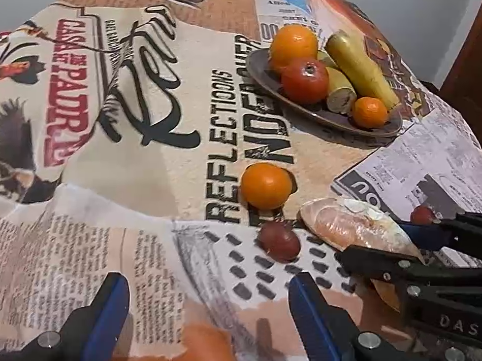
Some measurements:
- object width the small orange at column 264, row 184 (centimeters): 3.3
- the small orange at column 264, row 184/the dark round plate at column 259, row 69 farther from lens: dark round plate
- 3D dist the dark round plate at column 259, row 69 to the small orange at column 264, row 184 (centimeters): 18.3
